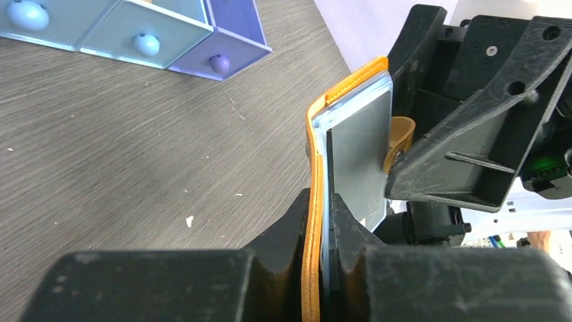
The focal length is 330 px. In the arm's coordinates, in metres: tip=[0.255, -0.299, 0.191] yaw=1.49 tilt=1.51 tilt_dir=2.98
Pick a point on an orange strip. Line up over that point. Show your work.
Orange strip: at (375, 67)
Spot straight below the gripper: (128, 266)
Gap right in the image ≈ -0.007 m, ignoring height (the point only appears right of the landing spot because of the viewpoint)
Gap up in the image ≈ 0.052 m
Image right, in the arm's axes = (cos(yaw), sin(yaw)) = (cos(1.49), sin(1.49)) = (0.081, 0.997)
Image up, in the arm's axes = (-sin(yaw), cos(yaw)) = (-0.997, 0.081)
Move = gap right × image right + gap up × image up = -0.007 × (0.081, 0.997) + 0.052 × (-0.997, 0.081) = (-0.052, -0.003) m
New position = tip + move = (0.255, -0.299) + (-0.052, -0.003) = (0.203, -0.302) m
Distance to move = √((-0.052)² + (-0.003)²) = 0.052 m
Lined up before the move (within 0.02 m)? 0.052 ≥ 0.02, so no
